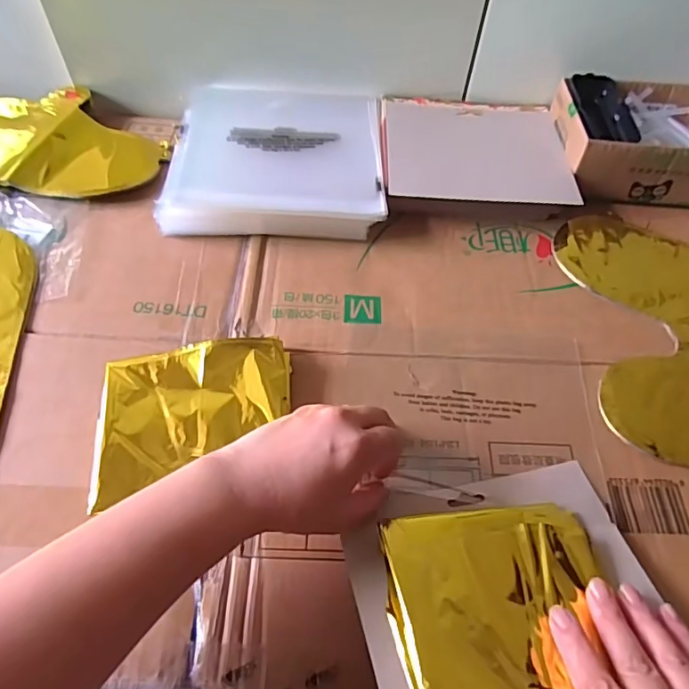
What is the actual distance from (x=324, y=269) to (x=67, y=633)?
14.07 inches

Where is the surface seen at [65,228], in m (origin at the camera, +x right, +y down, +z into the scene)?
(-0.283, -0.118, 0.534)

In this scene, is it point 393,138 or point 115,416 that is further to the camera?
point 393,138

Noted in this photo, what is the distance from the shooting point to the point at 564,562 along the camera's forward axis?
0.342 metres

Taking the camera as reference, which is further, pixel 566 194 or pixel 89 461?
pixel 566 194

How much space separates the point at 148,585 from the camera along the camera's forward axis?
0.268 meters

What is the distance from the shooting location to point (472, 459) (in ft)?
1.331

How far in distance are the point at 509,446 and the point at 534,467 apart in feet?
0.078

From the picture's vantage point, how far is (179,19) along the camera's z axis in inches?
25.54

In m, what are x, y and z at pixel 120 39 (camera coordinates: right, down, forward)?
(-0.263, -0.359, 0.620)

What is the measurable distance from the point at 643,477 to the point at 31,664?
1.331 feet

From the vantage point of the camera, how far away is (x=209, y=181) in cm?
52.7

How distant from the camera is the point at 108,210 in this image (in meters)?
0.553

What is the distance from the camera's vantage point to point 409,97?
64.8 centimetres

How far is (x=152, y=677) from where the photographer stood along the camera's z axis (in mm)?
321

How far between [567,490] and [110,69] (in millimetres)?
670

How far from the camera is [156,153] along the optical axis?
601 millimetres

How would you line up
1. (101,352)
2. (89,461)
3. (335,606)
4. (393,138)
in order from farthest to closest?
1. (393,138)
2. (101,352)
3. (89,461)
4. (335,606)

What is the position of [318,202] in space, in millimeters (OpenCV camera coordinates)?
(-26, -142, 529)

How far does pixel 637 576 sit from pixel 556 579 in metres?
0.061

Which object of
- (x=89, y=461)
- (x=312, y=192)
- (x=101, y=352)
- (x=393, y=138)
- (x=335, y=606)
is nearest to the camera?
(x=335, y=606)

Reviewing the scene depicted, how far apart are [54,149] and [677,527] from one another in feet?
2.293

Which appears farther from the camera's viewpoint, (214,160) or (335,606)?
(214,160)
